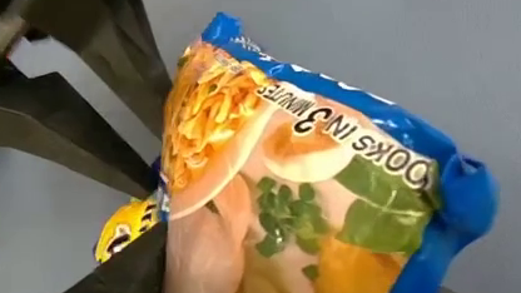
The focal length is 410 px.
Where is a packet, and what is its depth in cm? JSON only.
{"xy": [332, 202], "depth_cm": 6.3}
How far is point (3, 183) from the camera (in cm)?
25.8
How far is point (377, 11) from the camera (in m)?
0.136
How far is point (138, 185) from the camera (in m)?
0.148
